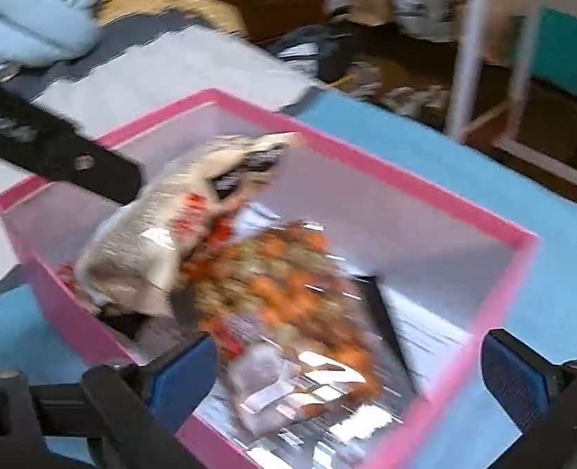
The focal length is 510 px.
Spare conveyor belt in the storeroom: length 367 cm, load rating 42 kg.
For the spot at column 202, row 268 and the spot at column 512, row 27, whose distance to the camera is larger?

The spot at column 512, row 27

which is deeper the spot at column 420, row 96 or the spot at column 571, row 451

The spot at column 420, row 96

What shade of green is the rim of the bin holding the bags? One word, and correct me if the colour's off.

Pink

From the camera, how far is the spot seen at column 160, row 242? Round it.

~11 inches

is the pink box seen at column 374, row 165 nearer to camera compared to the spot seen at column 5, row 12

Yes

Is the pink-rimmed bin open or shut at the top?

The bin is open at the top.

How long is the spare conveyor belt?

The spare conveyor belt is 367 cm long.

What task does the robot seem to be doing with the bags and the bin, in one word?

Packing

